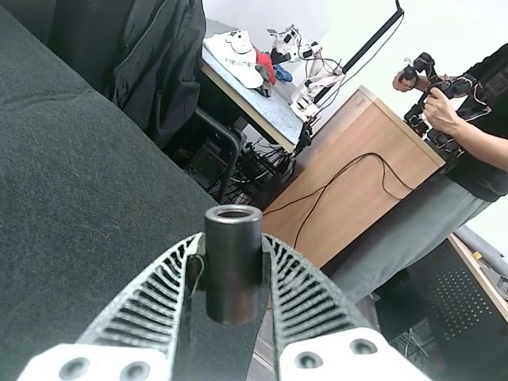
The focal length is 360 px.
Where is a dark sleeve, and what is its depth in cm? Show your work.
Pixel: (232, 270)
Edges: (205, 263), (262, 263)
Size in the image = 262 - 205 = 57 px
Physical size ≈ 2.0 cm
Distance from the camera = focal length × physical size / size in the image = 360 × 2.0 / 57 = 12.6 cm
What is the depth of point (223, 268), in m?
0.12
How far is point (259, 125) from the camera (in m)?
1.15
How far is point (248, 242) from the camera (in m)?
0.12
